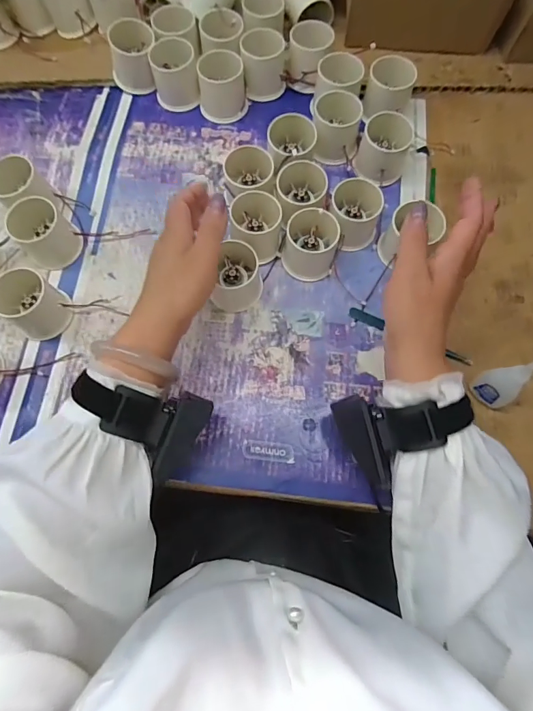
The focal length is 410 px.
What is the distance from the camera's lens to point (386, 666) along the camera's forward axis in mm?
223

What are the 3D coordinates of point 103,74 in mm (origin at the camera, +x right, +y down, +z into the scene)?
(-200, -346, 504)

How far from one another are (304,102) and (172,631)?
54.3 cm

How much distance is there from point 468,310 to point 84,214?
0.43 meters

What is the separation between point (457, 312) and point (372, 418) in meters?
0.18

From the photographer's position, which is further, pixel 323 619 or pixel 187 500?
pixel 187 500

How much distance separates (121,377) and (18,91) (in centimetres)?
45.0

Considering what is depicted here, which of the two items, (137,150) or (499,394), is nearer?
(499,394)

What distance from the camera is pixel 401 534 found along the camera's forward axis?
0.32 metres

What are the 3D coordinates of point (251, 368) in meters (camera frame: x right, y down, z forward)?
(-0.014, 0.013, 0.402)

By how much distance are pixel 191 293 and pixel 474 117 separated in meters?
0.43

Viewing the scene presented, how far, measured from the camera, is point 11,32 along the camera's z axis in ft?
1.72

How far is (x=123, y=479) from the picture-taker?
29.6 centimetres

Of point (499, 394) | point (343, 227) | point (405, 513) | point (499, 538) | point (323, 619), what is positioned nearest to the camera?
point (323, 619)

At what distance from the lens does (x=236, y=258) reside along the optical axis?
41.6 cm

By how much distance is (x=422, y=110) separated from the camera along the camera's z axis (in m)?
0.49

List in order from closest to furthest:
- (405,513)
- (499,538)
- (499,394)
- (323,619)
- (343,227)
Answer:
(323,619) → (499,538) → (405,513) → (499,394) → (343,227)

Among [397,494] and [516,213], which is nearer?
[397,494]

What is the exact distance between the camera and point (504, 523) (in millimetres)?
286

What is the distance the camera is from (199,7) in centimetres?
49.0

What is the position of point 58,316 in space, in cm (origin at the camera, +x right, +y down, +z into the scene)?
(-20.7, -3.8, 40.6)

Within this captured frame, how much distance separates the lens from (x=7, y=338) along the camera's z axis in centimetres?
41.2

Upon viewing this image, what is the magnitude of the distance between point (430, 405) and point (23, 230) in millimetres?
410
